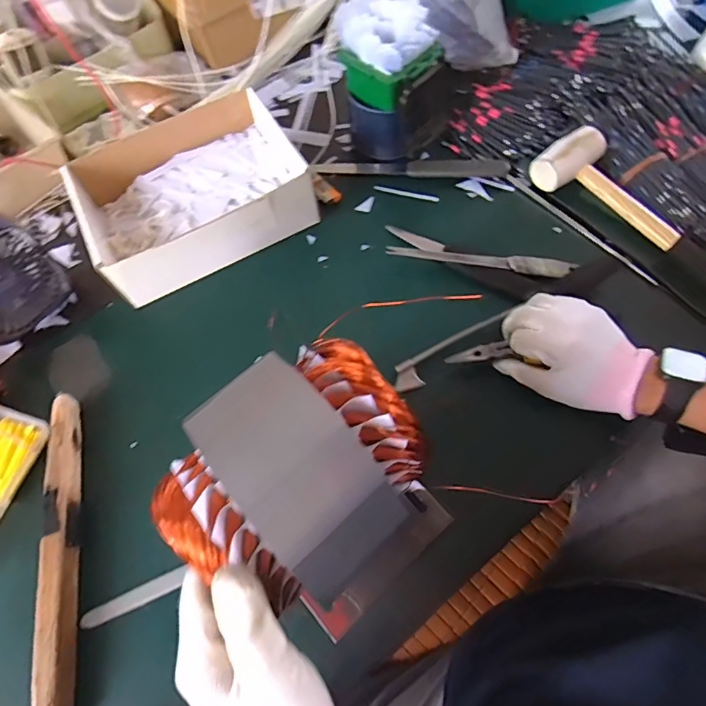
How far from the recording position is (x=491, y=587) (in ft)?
1.964

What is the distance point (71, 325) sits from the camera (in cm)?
54.8

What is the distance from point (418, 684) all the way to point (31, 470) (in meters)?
0.467

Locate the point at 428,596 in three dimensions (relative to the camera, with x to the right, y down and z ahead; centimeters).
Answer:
(9.2, 29.7, 58.1)

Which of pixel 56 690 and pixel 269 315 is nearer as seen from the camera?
pixel 56 690

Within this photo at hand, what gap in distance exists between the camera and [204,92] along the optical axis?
0.654m

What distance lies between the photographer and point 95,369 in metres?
0.519

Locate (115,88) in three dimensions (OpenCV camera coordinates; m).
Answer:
(-0.315, -0.352, 0.632)

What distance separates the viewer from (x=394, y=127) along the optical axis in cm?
56.7

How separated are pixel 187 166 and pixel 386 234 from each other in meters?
0.265

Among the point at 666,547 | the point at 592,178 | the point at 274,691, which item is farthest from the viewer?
the point at 592,178

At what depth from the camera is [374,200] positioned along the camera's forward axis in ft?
1.948

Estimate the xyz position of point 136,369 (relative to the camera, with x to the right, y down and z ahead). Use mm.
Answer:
(-234, 18, 515)

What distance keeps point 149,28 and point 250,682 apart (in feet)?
2.661

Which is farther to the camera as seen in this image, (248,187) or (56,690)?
(248,187)

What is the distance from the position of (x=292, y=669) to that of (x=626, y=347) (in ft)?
1.263

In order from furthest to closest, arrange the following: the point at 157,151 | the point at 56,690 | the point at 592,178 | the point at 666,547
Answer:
the point at 157,151 → the point at 592,178 → the point at 666,547 → the point at 56,690

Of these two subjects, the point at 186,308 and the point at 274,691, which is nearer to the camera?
the point at 274,691

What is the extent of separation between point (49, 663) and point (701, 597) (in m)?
0.584

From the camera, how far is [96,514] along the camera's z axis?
45.1 centimetres

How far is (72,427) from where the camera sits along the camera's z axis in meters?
0.470

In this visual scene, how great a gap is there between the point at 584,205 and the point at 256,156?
0.402 m

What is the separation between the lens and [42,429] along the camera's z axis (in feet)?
1.567
